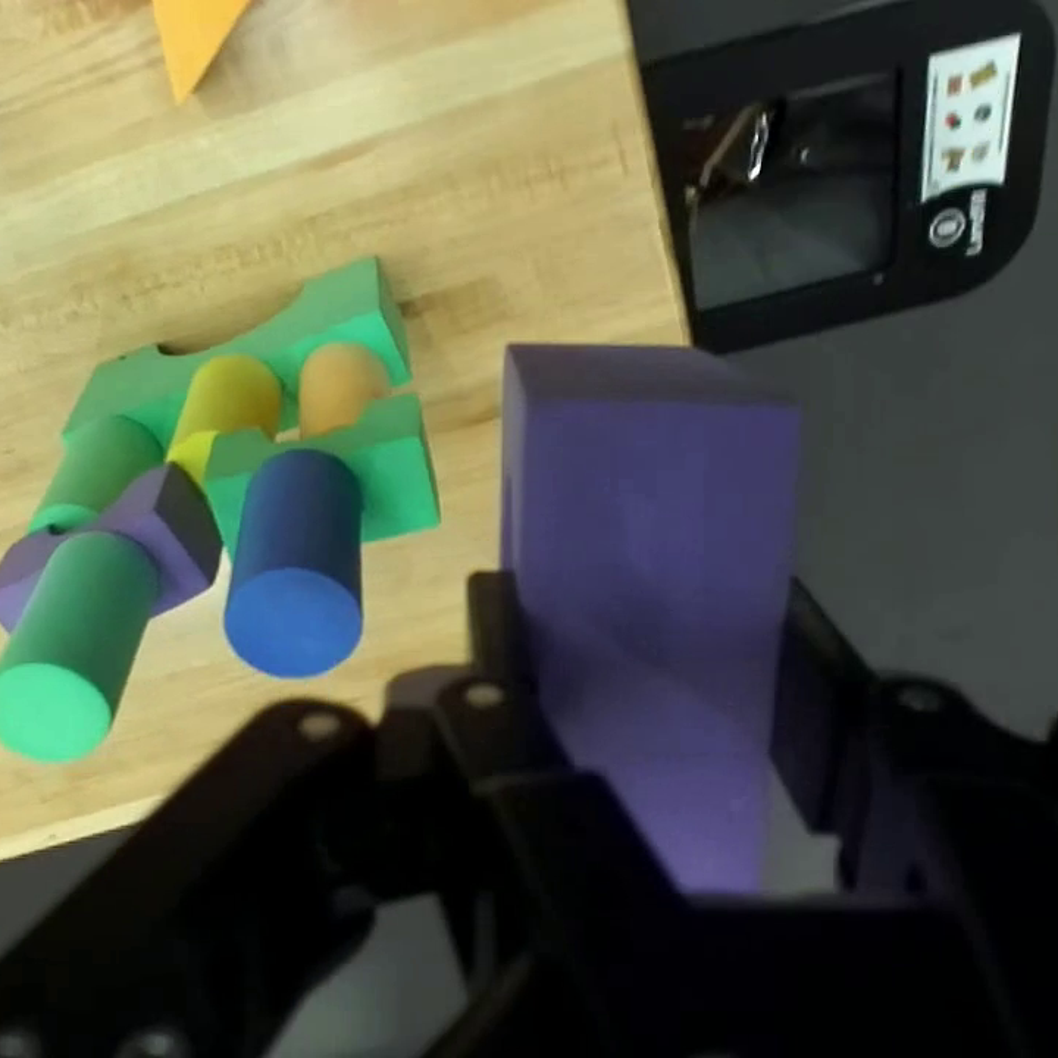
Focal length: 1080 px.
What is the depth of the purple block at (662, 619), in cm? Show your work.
Physical span ~ 3.7 cm
Edges: (525, 615), (781, 623)
Span in the image = sqrt((781 - 525)**2 + (623 - 615)**2) = 256 px
Depth = focal length * physical span / span in the image = 1080 * 3.7 / 256 = 15.6 cm
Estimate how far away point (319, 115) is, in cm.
48.1
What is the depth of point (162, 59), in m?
0.464
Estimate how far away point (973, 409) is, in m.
1.549
